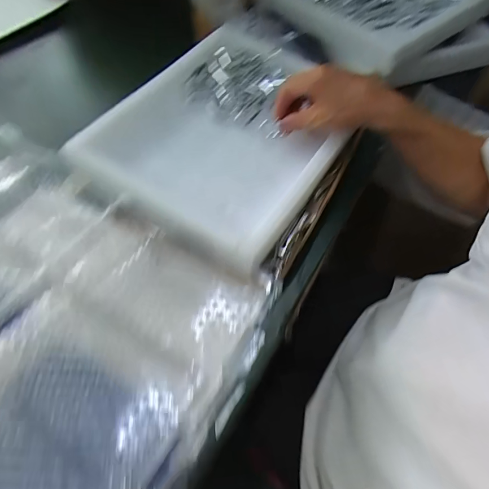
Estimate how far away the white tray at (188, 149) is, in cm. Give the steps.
Opposite edges: (72, 137), (262, 263)
True size ≈ 31.2 cm
Apparent size = √((262 − 72)² + (263 − 137)²) = 228 px
Focal length ≈ 340 px
Distance = focal length × true size / apparent size = 340 × 31.2 / 228 = 46.5 cm
